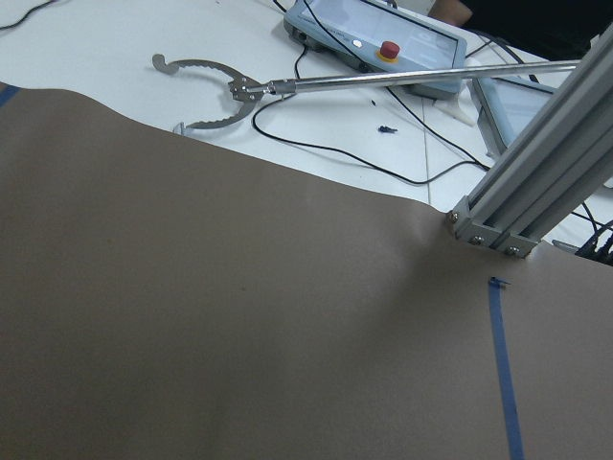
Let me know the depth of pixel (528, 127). Approx. 31.3 centimeters.
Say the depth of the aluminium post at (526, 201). Approx. 33.2 centimeters.
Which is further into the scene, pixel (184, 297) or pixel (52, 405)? Pixel (184, 297).
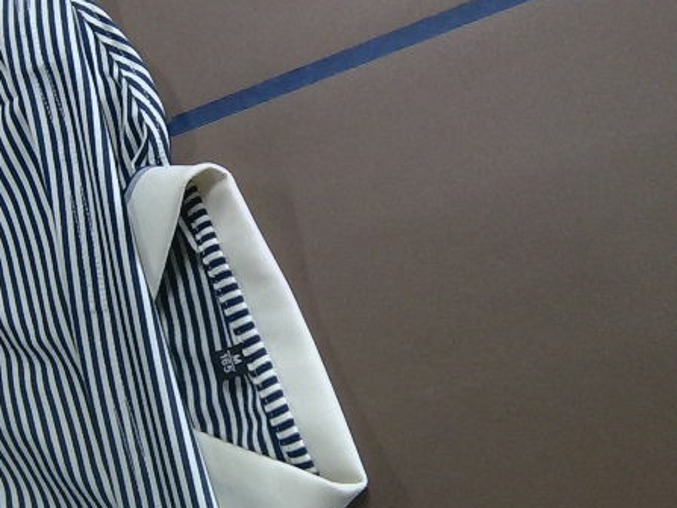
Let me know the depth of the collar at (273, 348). Approx. 31.1 centimeters.
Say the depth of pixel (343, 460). Approx. 30.1 centimeters.
